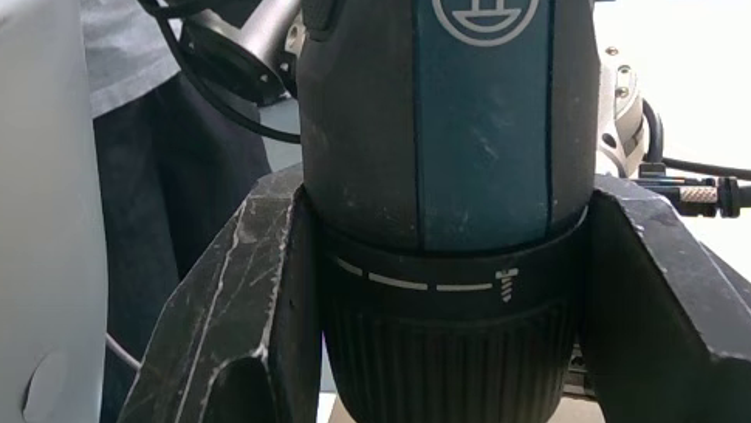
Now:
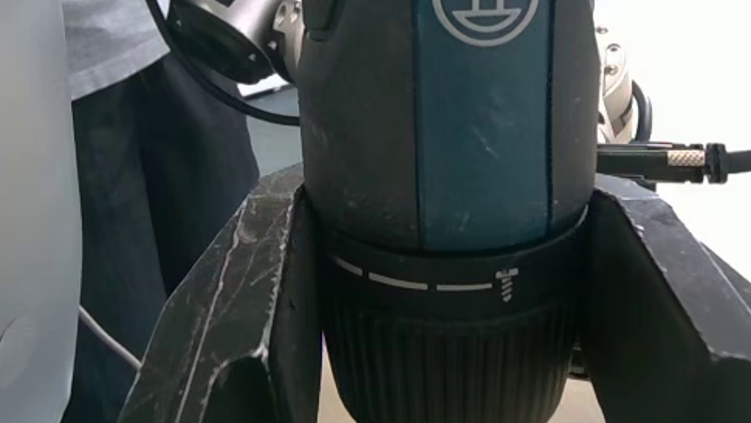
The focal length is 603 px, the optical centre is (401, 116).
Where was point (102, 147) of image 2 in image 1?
[120, 168]
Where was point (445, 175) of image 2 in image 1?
moved
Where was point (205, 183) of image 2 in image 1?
[221, 199]
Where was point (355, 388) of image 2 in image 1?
on the gripper
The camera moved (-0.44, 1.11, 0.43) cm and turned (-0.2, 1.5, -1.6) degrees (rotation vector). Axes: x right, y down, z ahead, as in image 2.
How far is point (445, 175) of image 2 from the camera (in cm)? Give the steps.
Same point in image 1: it moved, so can't triangulate
Depth ~ 6.8 cm
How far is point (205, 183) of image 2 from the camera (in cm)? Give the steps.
Same point in image 1: (221, 199)
Lens distortion: small
Without the rotation = (221, 199) rotated by (0.2, -1.5, 1.6) degrees = (202, 192)
Parallax in y = 192 - 183 = 9 px, too small to triangulate
Depth ~ 69.0 cm
